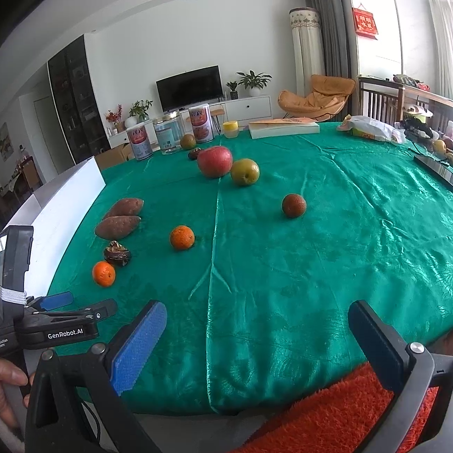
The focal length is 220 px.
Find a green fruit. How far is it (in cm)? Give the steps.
Position in the image: (244, 172)
Endpoints: (230, 173), (259, 171)
Size in pixels = √((259 − 230)² + (173 − 171)²) = 29 px
True size ≈ 4.9 cm
Depth = focal length × true size ÷ size in pixels = 220 × 4.9 ÷ 29 = 37.2 cm
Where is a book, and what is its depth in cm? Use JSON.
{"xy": [286, 126], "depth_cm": 56.0}
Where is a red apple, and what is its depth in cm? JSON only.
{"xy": [215, 161], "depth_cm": 37.4}
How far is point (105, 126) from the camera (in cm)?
222.0
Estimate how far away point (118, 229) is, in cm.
28.5
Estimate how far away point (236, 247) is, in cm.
25.9
